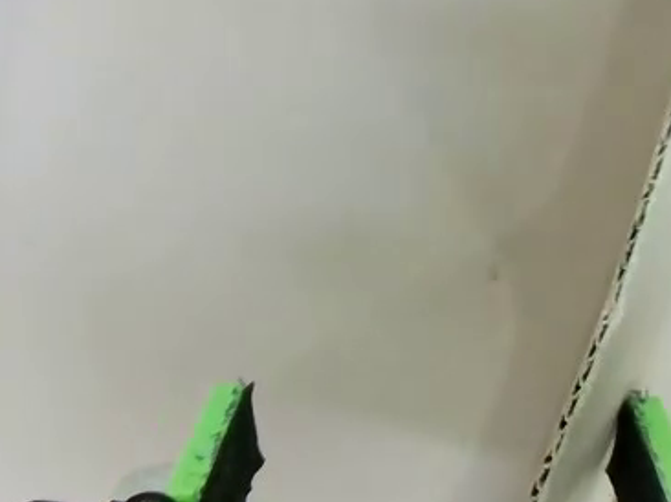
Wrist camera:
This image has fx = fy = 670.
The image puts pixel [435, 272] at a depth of 31.1 centimeters.
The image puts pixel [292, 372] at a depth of 33.3 centimeters.
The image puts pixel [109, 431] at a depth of 36.2 centimeters.
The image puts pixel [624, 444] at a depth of 13.1 centimeters.
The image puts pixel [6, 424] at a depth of 37.8 centimeters.
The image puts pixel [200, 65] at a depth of 31.6 centimeters.
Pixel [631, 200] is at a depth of 28.8 centimeters.
